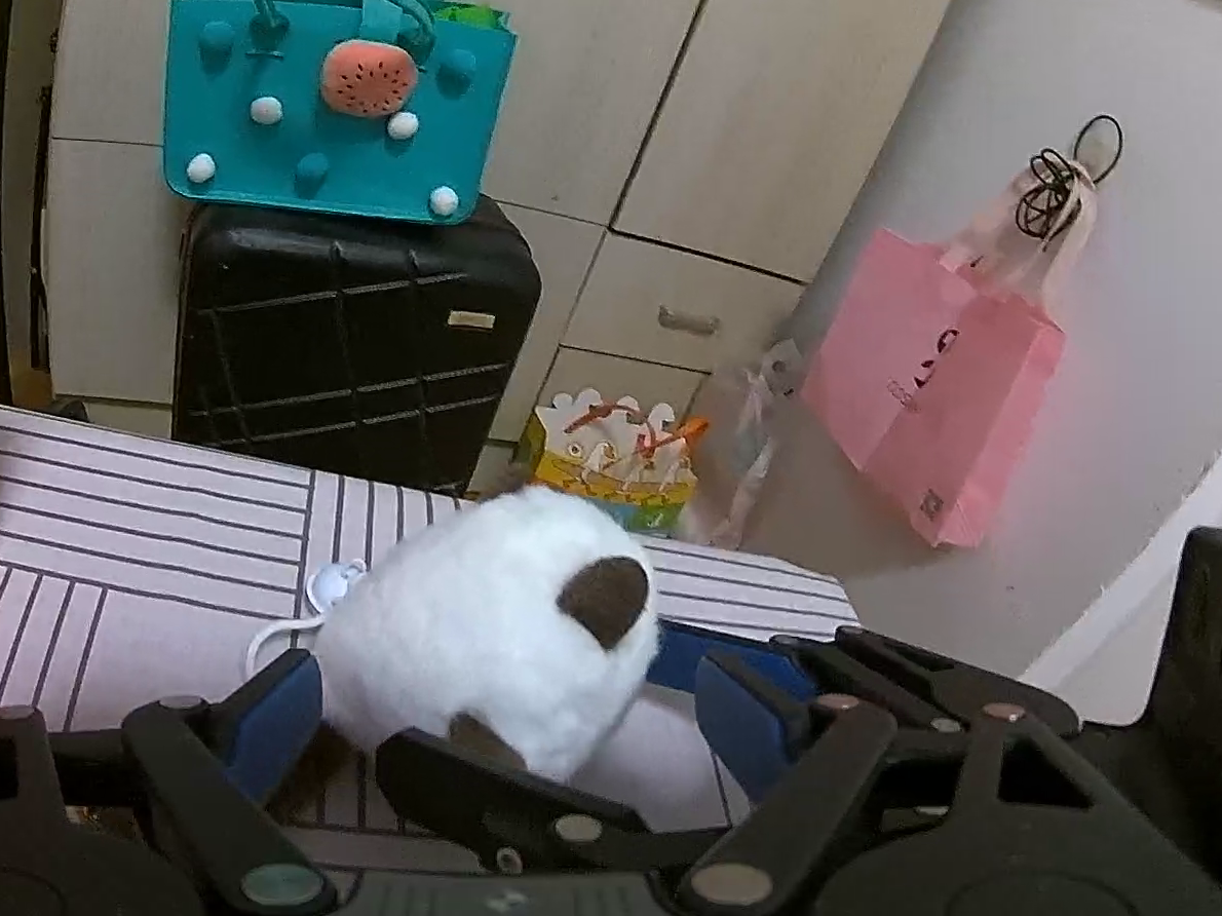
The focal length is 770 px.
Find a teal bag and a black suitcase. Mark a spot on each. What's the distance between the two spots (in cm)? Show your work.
Teal bag: at (319, 83), depth ~ 55.9 cm
Black suitcase: at (337, 343), depth ~ 72.1 cm
Gap in the image plane ~ 19.5 cm
Depth gap = 72.1 - 55.9 = 16.2 cm
Total distance = sqrt(gap in the image plane**2 + depth gap**2) = sqrt(19.5**2 + 16.2**2) = 25.4 cm
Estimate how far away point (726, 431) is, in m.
1.10
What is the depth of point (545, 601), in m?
0.15
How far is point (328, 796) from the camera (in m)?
0.17
